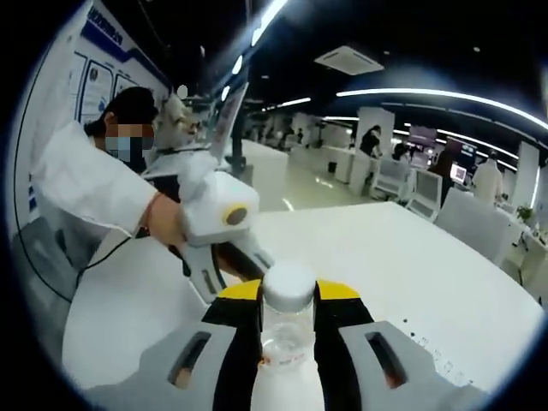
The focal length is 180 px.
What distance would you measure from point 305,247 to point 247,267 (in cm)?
25.2

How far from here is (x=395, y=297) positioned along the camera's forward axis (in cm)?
27.2

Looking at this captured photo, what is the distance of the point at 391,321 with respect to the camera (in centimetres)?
22.0

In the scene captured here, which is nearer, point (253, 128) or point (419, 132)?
point (419, 132)

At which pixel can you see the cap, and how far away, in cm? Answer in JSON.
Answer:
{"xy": [288, 284], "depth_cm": 9.9}

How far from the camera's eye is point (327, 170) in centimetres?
489.8

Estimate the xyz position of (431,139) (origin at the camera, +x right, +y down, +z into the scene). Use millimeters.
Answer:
(2563, -1045, 2228)

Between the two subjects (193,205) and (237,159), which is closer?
(193,205)

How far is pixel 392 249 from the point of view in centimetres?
43.5

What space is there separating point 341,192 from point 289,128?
259.9cm

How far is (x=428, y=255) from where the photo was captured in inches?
15.73

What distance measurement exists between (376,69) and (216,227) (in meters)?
3.574

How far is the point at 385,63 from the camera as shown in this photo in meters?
2.167

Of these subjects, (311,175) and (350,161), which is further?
(311,175)

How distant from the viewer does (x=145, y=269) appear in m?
0.267

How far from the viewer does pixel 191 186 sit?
143 mm

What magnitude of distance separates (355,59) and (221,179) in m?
3.261

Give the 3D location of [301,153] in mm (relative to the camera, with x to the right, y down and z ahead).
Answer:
(524, -1367, 5185)
